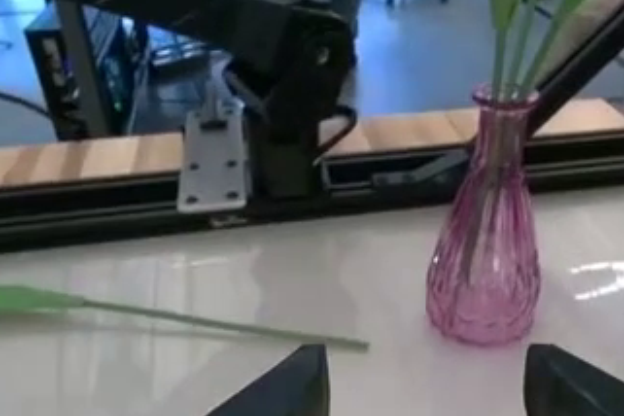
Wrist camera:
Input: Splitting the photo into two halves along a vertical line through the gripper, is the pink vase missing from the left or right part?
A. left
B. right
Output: A. left
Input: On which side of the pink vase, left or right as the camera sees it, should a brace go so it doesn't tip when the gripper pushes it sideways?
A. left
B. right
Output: B. right
